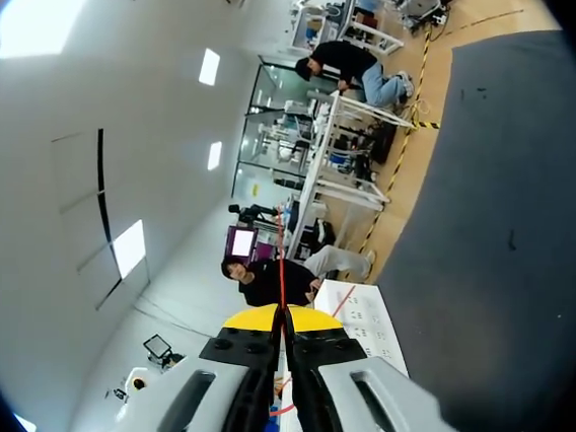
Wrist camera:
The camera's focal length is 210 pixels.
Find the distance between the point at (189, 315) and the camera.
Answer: Approx. 99.6 in.
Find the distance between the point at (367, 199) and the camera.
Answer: Approx. 75.5 in.
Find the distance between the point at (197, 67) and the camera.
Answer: Approx. 94.1 in.
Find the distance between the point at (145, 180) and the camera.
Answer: Approx. 88.6 in.
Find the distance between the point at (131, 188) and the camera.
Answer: Approx. 78.5 in.
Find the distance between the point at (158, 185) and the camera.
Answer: Approx. 102.4 in.
